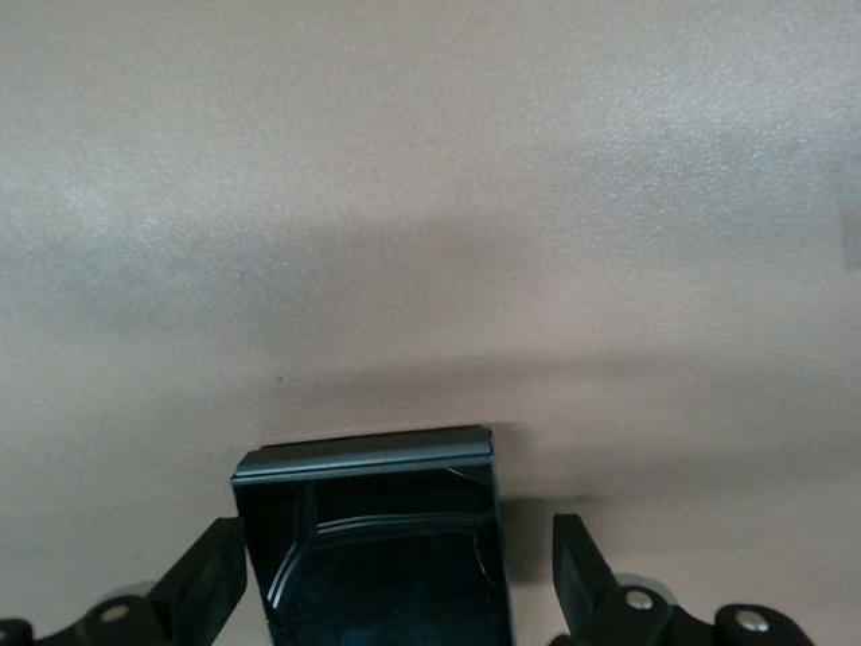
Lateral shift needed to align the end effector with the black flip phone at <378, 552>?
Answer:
5 millimeters to the left
